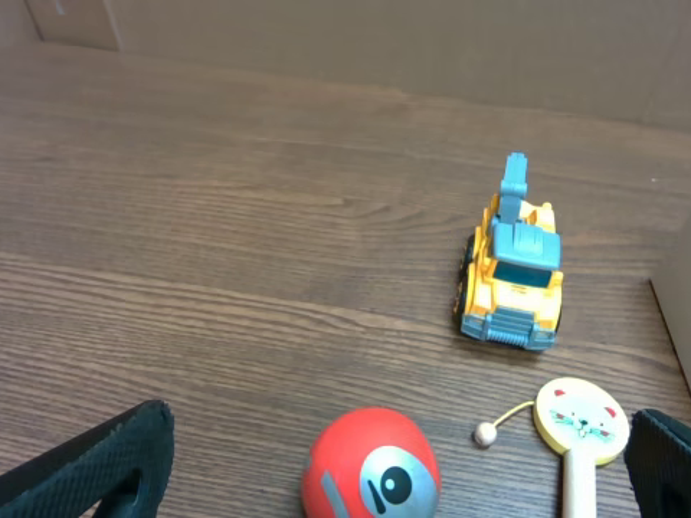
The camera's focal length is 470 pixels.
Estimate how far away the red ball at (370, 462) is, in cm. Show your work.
Actual size ≈ 5.1 cm
Edges: (310, 462), (436, 462)
Size in pixels = 436 − 310 = 126 px
Depth = focal length × actual size ÷ size in pixels = 470 × 5.1 ÷ 126 = 19.0 cm
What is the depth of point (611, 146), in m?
0.526
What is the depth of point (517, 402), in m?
0.269
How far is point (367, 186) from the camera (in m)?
0.418
